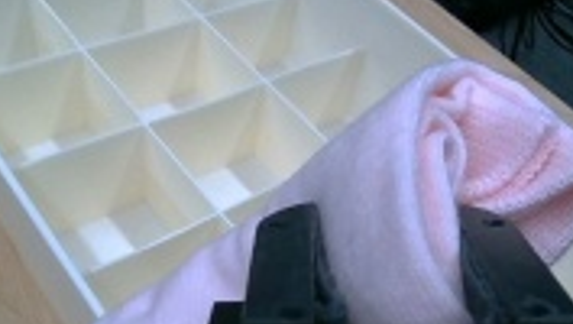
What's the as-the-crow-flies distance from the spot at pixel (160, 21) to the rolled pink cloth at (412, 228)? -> About 333 mm apart.
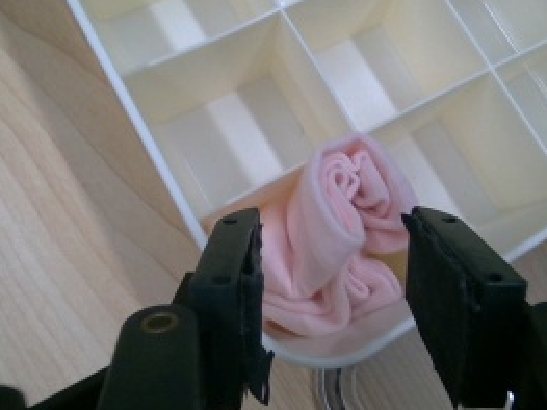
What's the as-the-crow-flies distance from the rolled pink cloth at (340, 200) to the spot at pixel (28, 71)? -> About 158 mm apart.
